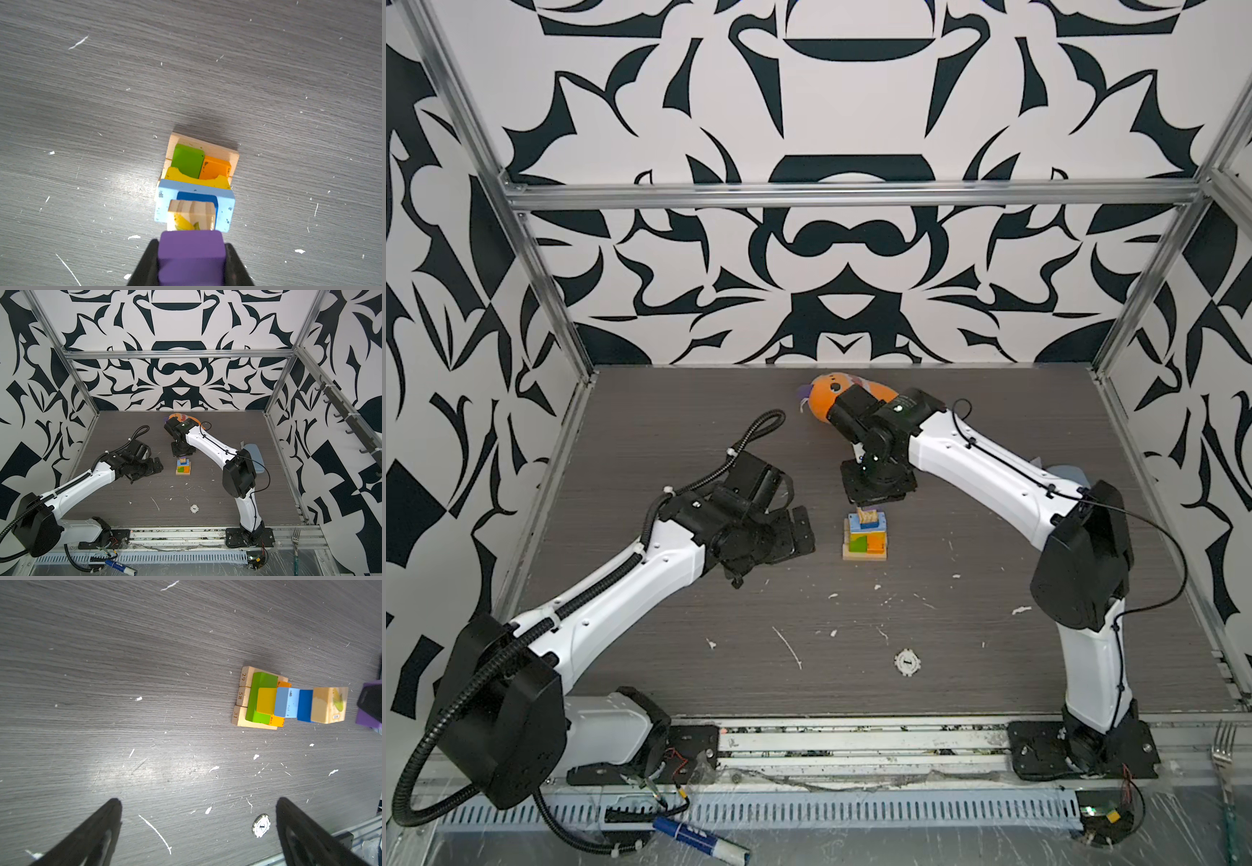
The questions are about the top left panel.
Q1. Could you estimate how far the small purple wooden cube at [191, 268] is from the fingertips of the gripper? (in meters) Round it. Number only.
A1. 0.02

